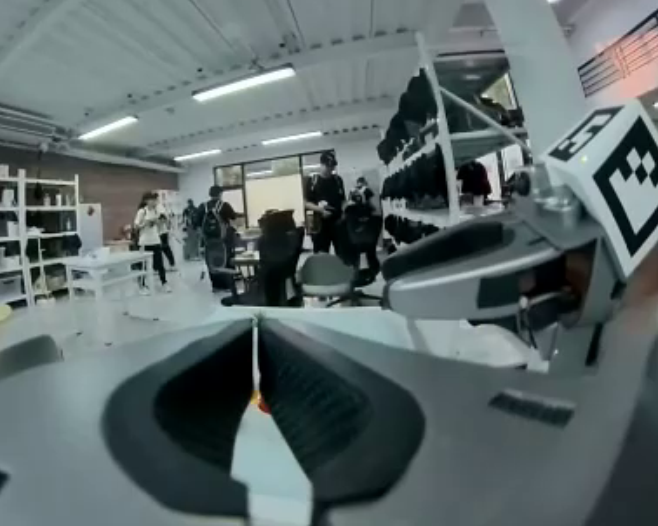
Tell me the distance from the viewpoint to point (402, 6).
Approximately 1.73 m
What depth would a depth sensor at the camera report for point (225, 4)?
Approximately 1.30 m
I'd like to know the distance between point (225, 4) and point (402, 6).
Approximately 1.63 m
